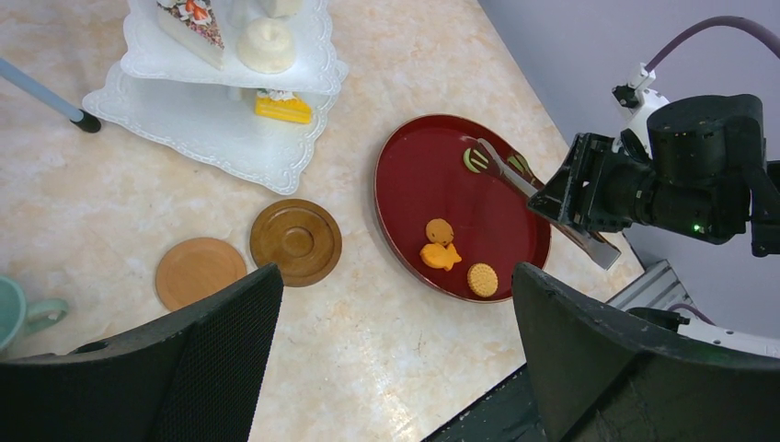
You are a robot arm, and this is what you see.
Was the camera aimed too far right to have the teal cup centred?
yes

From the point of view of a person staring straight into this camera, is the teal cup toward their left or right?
right

